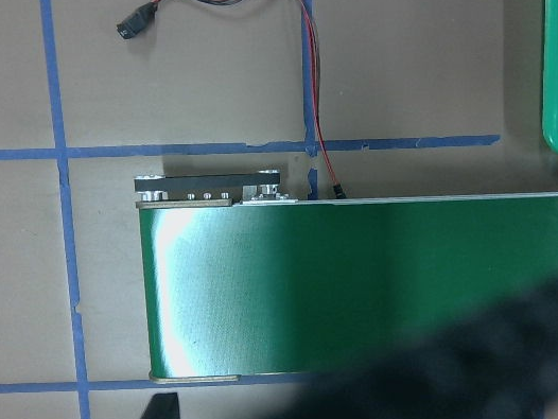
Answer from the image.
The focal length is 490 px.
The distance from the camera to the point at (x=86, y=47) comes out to 18.4 inches.
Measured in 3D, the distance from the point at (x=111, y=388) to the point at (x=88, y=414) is 1.5 inches.
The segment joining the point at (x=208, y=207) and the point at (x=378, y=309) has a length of 6.7 inches.
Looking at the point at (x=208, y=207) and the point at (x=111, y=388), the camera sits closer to the point at (x=208, y=207).
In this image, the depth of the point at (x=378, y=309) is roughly 16.8 inches.
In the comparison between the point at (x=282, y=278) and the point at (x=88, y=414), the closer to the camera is the point at (x=282, y=278).
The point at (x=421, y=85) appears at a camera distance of 18.7 inches.
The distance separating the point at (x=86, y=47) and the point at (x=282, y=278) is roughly 11.1 inches.
